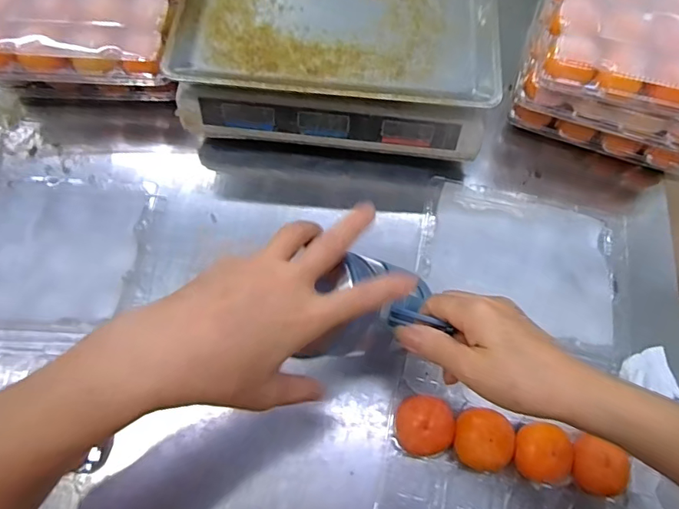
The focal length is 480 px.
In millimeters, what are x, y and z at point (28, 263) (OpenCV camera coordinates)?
(-330, 9, 526)

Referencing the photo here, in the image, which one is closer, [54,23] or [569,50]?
[569,50]

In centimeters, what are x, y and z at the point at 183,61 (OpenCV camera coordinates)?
(-15.5, -19.3, 48.5)

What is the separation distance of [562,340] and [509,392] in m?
0.24

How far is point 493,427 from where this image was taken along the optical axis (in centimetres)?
41.9

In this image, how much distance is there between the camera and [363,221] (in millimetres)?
312

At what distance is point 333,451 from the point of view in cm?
45.7

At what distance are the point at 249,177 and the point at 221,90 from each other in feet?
0.34

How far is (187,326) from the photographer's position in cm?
23.6

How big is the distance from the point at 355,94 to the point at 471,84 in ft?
0.40

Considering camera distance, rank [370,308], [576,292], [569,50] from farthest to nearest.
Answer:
[576,292]
[569,50]
[370,308]

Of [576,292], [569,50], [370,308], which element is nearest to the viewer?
[370,308]

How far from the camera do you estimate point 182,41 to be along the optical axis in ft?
1.63

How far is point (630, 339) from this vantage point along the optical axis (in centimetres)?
47.4

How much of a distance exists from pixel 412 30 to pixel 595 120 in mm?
225

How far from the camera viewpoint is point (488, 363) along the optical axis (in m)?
0.28

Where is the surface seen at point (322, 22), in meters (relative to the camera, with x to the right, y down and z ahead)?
(-0.018, -0.254, 0.522)

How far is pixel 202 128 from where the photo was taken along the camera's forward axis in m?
0.54

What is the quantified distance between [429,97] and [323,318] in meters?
0.29

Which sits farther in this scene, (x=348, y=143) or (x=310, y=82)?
(x=348, y=143)

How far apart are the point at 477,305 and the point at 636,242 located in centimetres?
32.3

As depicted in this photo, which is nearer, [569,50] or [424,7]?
[569,50]

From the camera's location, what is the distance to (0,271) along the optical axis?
1.707 ft
